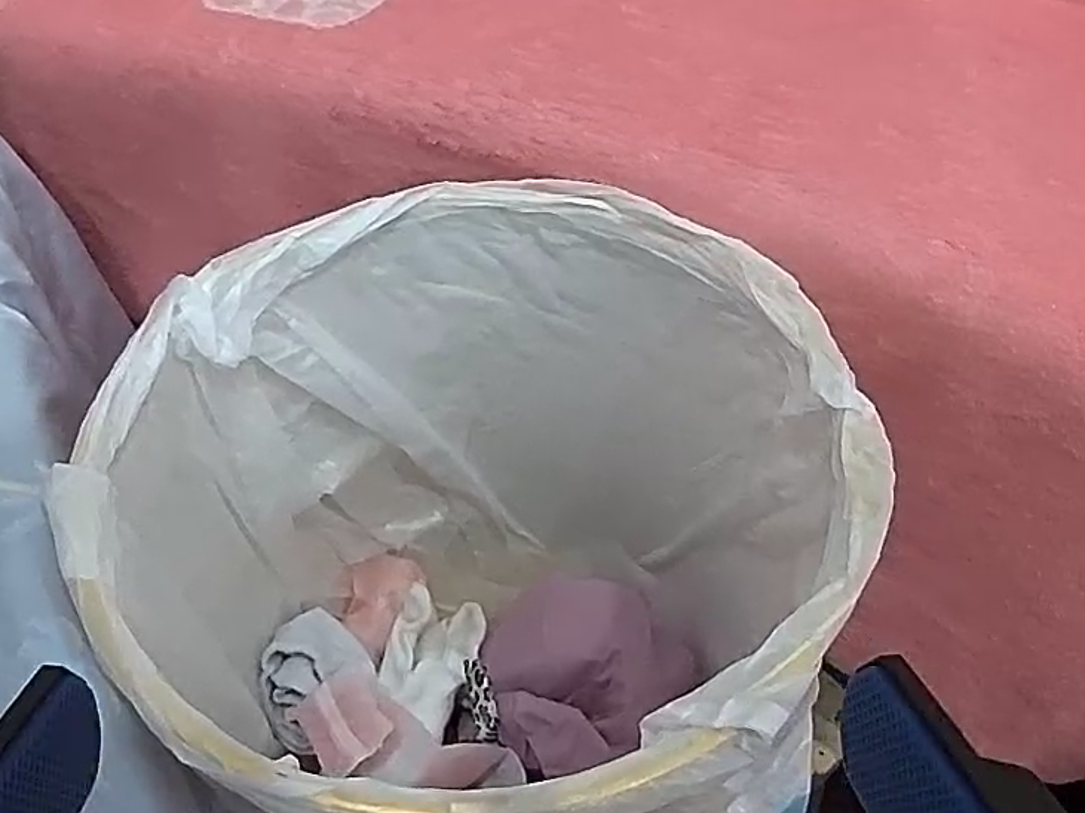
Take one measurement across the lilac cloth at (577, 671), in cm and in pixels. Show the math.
Physical span ≈ 8.1 cm
Endpoints: (505, 740), (647, 605)
Span in the image = √((647 - 505)² + (740 - 605)²) = 196 px
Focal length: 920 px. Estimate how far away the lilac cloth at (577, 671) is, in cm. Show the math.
Distance from the camera = focal length · physical span / span in the image = 920 · 8.1 / 196 = 38.0 cm
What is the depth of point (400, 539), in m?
0.455
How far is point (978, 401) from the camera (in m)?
0.290
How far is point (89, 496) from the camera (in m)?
0.255
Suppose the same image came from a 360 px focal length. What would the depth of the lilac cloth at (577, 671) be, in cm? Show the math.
Distance from the camera = focal length · physical span / span in the image = 360 · 8.1 / 196 = 14.9 cm
